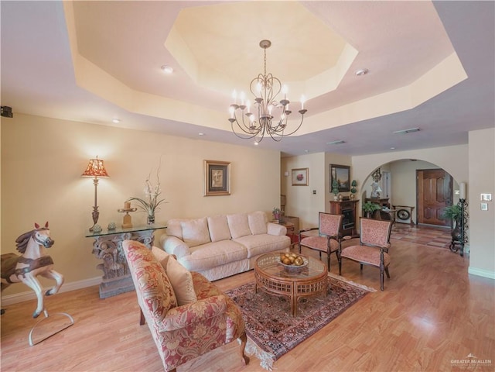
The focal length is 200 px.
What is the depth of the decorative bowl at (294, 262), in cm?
259.2
